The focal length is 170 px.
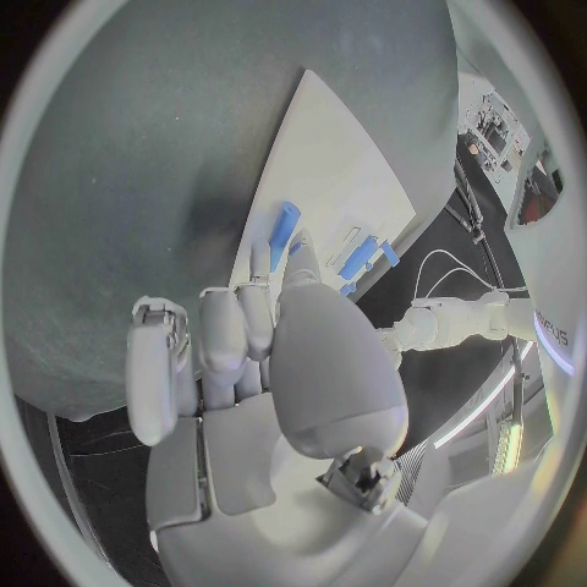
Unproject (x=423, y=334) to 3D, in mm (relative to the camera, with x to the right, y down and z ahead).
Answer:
(337, 83, 320)

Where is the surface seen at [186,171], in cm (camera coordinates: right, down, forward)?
(-5.1, -4.9, 6.5)

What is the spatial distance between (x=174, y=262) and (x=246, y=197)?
62mm

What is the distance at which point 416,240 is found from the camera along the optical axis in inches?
23.08

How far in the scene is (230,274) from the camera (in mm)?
145

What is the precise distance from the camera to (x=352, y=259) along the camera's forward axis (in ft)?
0.690

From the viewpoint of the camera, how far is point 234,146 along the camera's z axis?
7.0 centimetres

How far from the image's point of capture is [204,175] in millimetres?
73

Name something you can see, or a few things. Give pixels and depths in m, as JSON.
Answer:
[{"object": "board", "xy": [332, 160], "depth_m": 0.102}]

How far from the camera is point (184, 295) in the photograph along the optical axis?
0.127 meters

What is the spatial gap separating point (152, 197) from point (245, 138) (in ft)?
0.178

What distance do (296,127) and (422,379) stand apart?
44.46 inches

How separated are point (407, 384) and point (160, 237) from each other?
1164 mm

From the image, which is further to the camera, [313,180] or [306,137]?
[313,180]

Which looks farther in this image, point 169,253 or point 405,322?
point 405,322

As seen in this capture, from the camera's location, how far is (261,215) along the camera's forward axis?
0.359ft

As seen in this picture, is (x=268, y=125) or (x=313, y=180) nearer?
(x=268, y=125)

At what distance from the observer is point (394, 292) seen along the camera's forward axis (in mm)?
695
